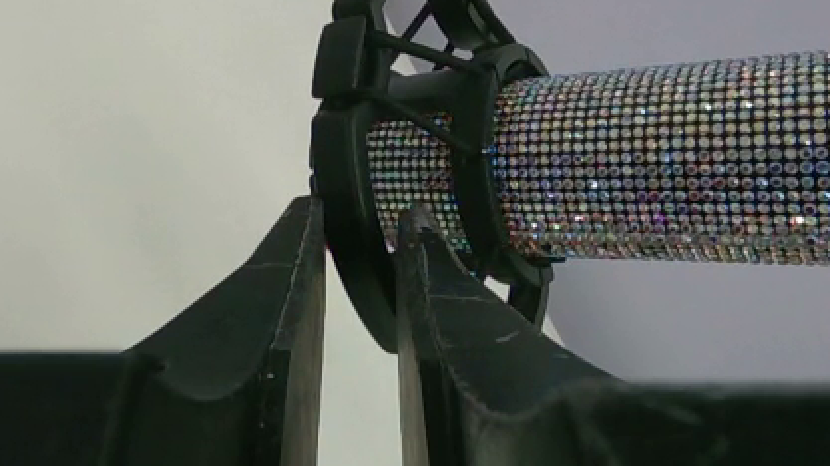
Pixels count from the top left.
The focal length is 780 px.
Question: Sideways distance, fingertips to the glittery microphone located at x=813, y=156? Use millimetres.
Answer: For the glittery microphone located at x=813, y=156: 75 mm to the right.

